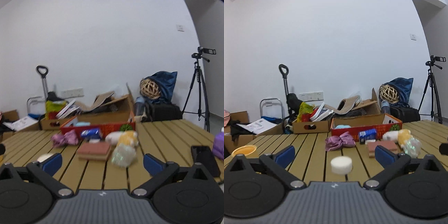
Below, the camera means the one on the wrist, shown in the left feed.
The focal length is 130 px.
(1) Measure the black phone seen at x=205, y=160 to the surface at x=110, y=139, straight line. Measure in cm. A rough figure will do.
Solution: 33 cm
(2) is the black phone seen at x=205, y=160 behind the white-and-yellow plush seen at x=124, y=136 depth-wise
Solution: nope
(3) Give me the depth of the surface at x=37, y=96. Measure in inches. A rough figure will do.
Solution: 52 in
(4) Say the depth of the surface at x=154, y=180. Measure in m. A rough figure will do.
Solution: 0.06 m
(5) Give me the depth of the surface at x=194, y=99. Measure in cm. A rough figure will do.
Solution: 123 cm
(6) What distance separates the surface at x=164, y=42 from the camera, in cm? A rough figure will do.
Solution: 115 cm
